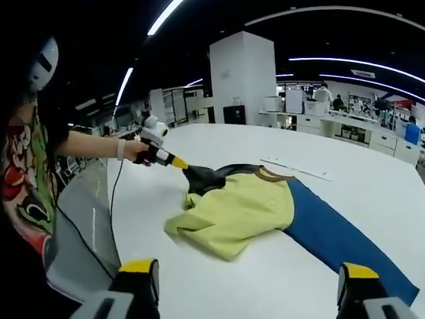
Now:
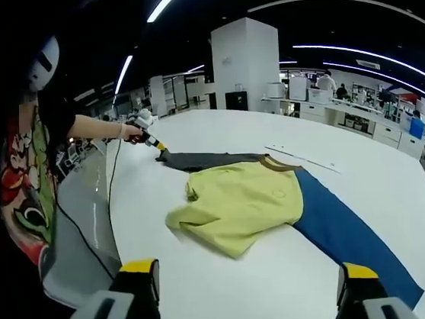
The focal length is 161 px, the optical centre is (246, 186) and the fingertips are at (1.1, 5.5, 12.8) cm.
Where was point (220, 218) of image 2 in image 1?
[215, 224]
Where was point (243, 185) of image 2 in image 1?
[237, 194]
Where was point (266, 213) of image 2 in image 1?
[259, 219]
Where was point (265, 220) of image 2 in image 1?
[257, 226]
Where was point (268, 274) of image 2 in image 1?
[260, 275]
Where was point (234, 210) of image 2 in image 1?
[229, 217]
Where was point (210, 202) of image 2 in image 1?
[206, 210]
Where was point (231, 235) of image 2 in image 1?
[225, 239]
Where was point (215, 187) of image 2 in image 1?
[211, 196]
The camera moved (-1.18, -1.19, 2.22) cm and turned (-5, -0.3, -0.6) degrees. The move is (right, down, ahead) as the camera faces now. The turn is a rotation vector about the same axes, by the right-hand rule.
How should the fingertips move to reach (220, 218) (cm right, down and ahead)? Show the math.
Match in image 1: (215, 224)
Lens distortion: small
With the camera's turn undone = (215, 224) rotated by (5, 0.3, 0.6) degrees = (216, 209)
Shift in y = 209 - 218 = -9 px, too small to triangulate
Estimated depth ~ 28.0 cm
Right of the camera ~ -4.7 cm
Down from the camera ~ 5.6 cm
Offset = (right, down, depth) - fingertips = (-4.7, 5.6, 28.0) - (1.1, 5.5, 12.8) = (-5.8, 0.1, 15.2) cm
Would closing now pinch that exact spot? no
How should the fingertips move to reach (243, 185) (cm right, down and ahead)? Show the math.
Match in image 1: (237, 194)
Lens distortion: small
With the camera's turn undone = (237, 194) rotated by (5, 0.3, 0.6) degrees = (238, 180)
Shift in x = 238 - 243 = -5 px, too small to triangulate
Estimated depth ~ 38.5 cm
Right of the camera ~ -0.8 cm
Down from the camera ~ -0.5 cm
Offset = (right, down, depth) - fingertips = (-0.8, -0.5, 38.5) - (1.1, 5.5, 12.8) = (-1.9, -6.0, 25.7) cm
Would closing now pinch that exact spot? no
